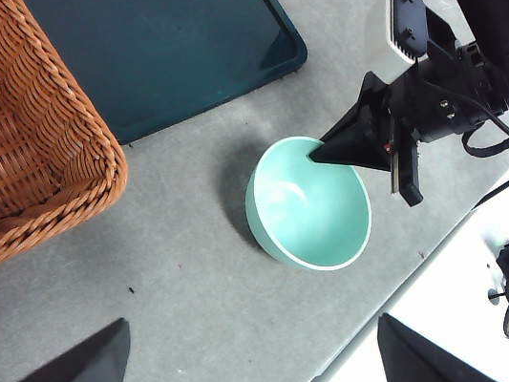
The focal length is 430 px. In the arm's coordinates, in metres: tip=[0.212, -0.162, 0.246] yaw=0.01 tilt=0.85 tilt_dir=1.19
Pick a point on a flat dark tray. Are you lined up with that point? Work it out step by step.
Flat dark tray: at (158, 52)
Where the gripper would land if it went straight down: (133, 381)
Error right in the image ≈ -0.011 m (as if seen from straight overhead; perspective puts the point's pixel right of the landing spot)
Error up in the image ≈ 0.286 m
Image right, in the arm's axes = (cos(yaw), sin(yaw)) = (cos(0.01), sin(0.01)) = (1.000, 0.010)
Image up, in the arm's axes = (-sin(yaw), cos(yaw)) = (-0.010, 1.000)
Move = error right · image right + error up · image up = -0.011 · (1.000, 0.010) + 0.286 · (-0.010, 1.000) = (-0.014, 0.286) m
Goal = tip + move = (0.212, -0.162) + (-0.014, 0.286) = (0.198, 0.124) m
Distance to move = √((-0.014)² + 0.286²) = 0.286 m
Lined up (within 0.02 m)? 0.286 ≥ 0.02, so no
